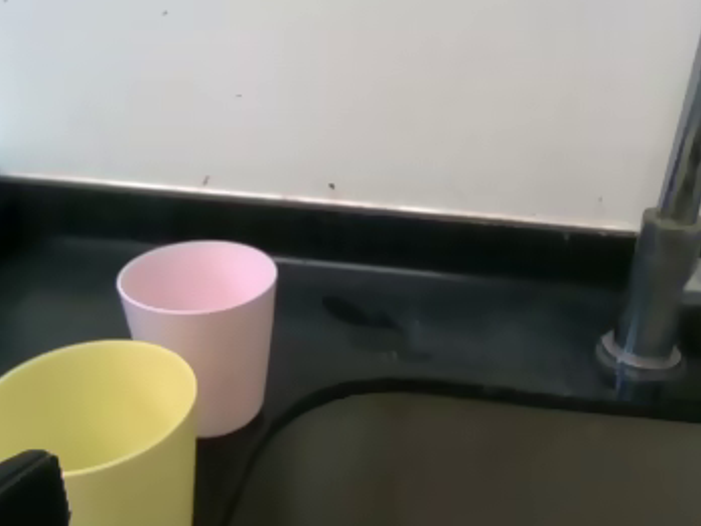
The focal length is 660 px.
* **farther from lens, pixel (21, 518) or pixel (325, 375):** pixel (325, 375)
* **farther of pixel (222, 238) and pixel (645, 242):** pixel (222, 238)
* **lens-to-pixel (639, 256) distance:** 38.5 cm
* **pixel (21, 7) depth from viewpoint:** 49.4 cm
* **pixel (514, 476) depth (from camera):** 38.1 cm
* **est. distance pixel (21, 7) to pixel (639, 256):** 46.4 cm
